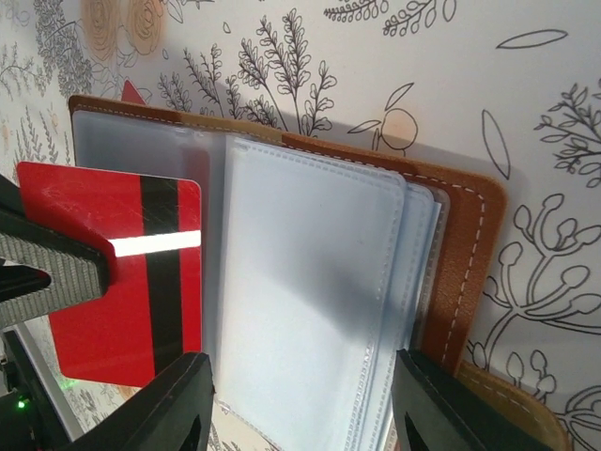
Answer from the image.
To push the red card at <130, 213> off the nearer of the photo's left and right edges, which side of it do I poke, right or left?
Right.
If the red card at <130, 213> were nudged toward the picture's centre line, which way would it travel, left or right?
Right.
